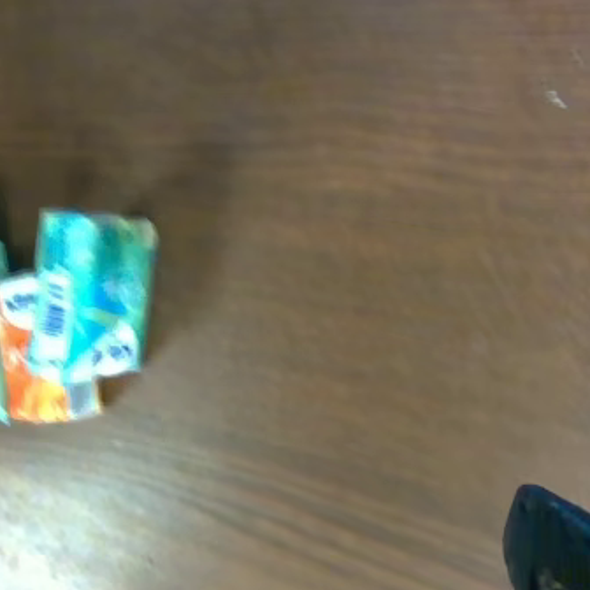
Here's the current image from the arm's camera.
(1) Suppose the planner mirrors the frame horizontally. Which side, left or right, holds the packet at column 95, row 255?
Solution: right
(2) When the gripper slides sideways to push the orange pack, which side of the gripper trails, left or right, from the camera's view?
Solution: right
